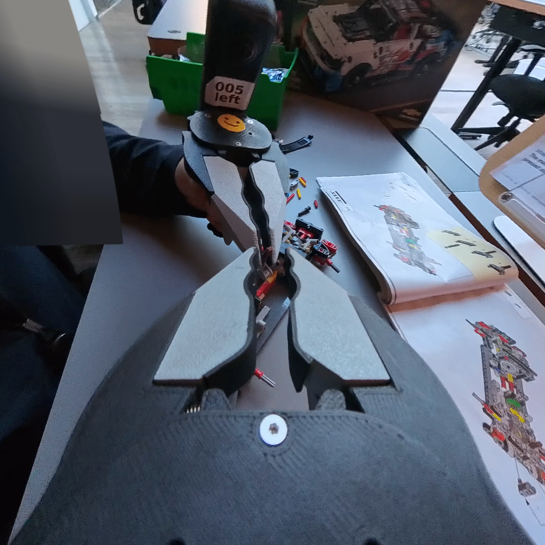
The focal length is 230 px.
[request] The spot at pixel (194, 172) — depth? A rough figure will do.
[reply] Roughly 7 in from the viewpoint.
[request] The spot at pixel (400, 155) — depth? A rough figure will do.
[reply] Roughly 20 in from the viewpoint.
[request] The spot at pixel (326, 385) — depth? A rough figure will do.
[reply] Roughly 3 in from the viewpoint.
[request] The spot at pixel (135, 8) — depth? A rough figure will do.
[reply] Roughly 85 in from the viewpoint.
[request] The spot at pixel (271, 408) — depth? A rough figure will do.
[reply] Roughly 9 in from the viewpoint.
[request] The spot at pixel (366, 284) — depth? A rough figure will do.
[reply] Roughly 12 in from the viewpoint.
